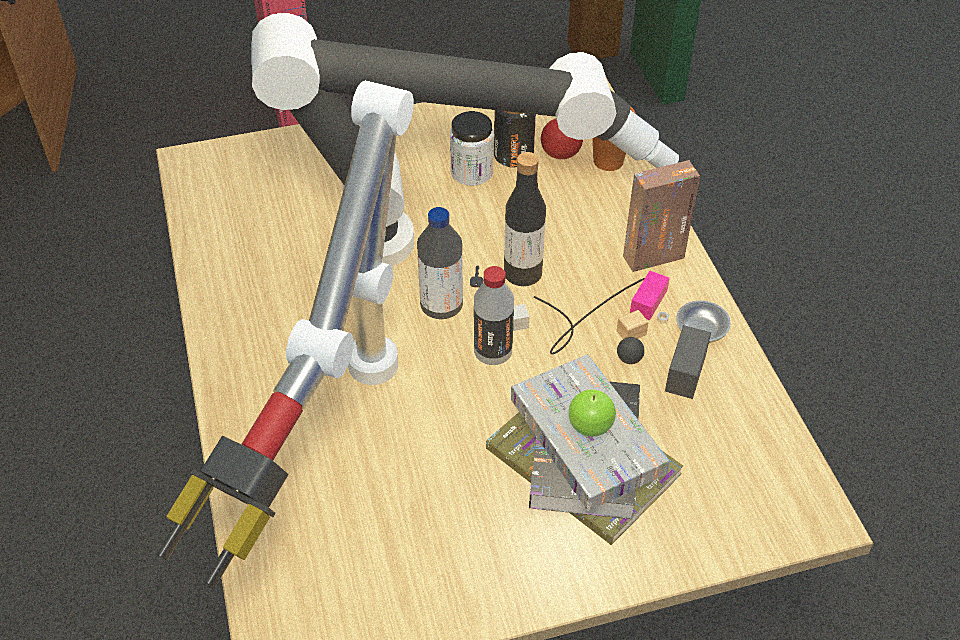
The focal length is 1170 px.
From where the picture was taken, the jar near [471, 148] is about 188 centimetres away.
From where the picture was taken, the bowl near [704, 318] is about 175 centimetres away.
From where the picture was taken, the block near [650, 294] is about 175 centimetres away.
